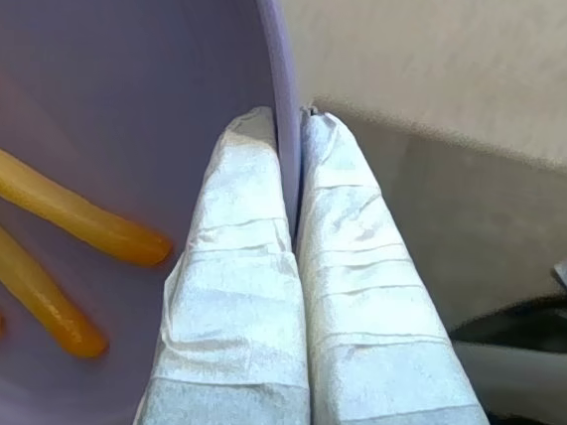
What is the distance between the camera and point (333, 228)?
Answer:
3.8 in
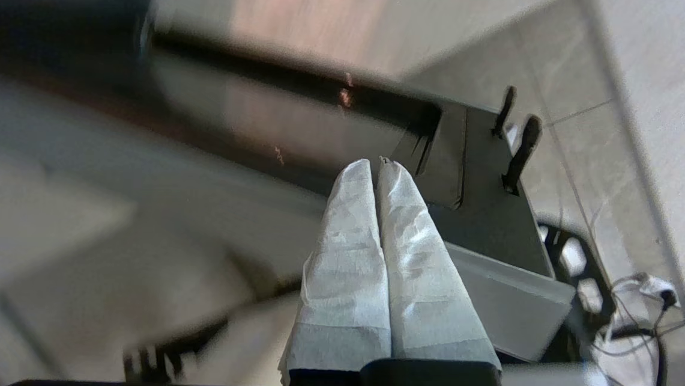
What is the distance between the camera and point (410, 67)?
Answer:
14.6 in
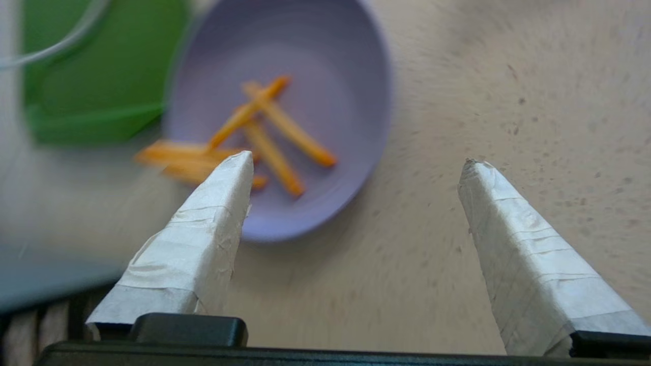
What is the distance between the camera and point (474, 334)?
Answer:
8.0 in
